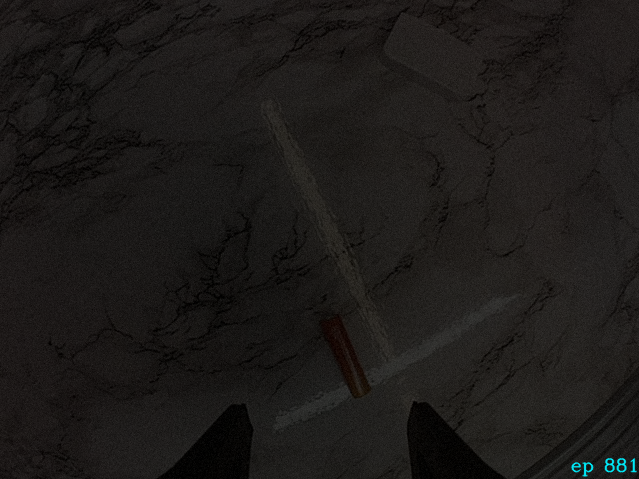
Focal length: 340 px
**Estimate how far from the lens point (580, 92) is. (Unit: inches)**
6.9

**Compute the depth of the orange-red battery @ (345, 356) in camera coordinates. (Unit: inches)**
6.0

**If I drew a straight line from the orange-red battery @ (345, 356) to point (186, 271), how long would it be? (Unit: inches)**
3.5

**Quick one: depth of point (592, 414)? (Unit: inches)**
6.8

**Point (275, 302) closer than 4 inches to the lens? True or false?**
false

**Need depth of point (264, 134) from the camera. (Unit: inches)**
6.3

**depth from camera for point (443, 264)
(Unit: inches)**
6.5

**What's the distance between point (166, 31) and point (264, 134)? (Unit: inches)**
3.8

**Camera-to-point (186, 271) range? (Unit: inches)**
6.2

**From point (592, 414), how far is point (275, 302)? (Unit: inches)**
9.6

